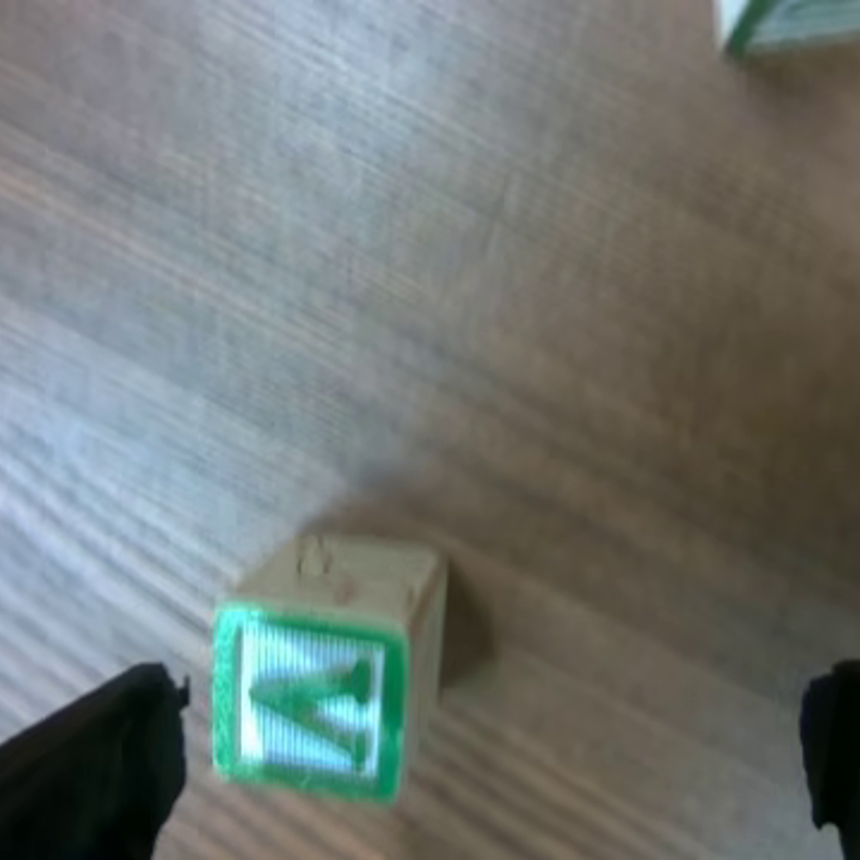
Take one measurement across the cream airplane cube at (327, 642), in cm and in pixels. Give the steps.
True size ≈ 4.2 cm
Edge pixels: (314, 790), (337, 536)
Size in pixels = √((337 - 314)² + (790 - 536)²) = 255 px
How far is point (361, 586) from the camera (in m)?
0.122
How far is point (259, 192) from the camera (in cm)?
12.9
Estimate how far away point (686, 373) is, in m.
0.127
